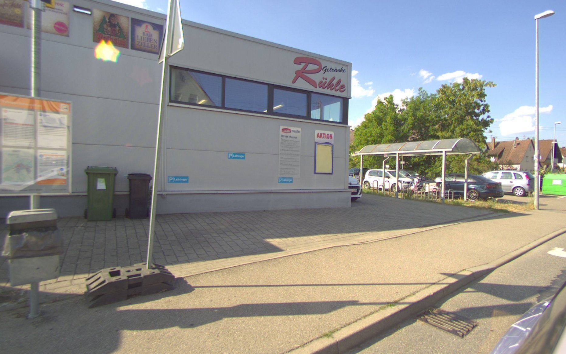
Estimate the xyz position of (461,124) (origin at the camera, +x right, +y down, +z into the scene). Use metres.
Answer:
(19.87, -5.67, 34.09)

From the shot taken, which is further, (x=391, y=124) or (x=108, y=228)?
(x=391, y=124)

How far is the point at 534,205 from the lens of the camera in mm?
13338

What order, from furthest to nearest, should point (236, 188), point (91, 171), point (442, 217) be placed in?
1. point (442, 217)
2. point (236, 188)
3. point (91, 171)

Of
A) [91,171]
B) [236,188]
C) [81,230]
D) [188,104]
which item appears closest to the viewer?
[81,230]

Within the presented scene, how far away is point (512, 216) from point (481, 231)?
425cm

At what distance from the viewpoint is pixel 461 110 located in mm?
34359

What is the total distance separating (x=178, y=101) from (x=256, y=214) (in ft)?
10.9

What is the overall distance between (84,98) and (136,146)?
4.59ft

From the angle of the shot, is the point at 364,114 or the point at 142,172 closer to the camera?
the point at 142,172

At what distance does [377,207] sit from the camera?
1037 centimetres

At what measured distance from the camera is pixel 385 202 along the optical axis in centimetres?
1226

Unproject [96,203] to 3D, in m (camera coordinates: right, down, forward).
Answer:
(-3.71, 0.52, 5.97)

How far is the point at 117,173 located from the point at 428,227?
25.3 ft

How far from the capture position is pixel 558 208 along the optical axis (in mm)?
13388

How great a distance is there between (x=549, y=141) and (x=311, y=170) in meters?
100

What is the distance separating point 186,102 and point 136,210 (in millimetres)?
2847

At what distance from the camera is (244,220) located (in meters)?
6.92

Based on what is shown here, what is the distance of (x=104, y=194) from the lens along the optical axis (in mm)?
6042

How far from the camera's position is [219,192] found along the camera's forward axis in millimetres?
7945

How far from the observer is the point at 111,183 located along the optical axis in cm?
606

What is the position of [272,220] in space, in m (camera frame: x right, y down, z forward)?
(-0.26, 1.00, 7.14)

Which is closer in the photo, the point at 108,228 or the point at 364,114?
the point at 108,228
